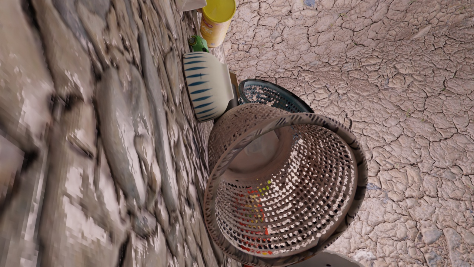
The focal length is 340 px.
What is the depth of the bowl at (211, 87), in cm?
56.1
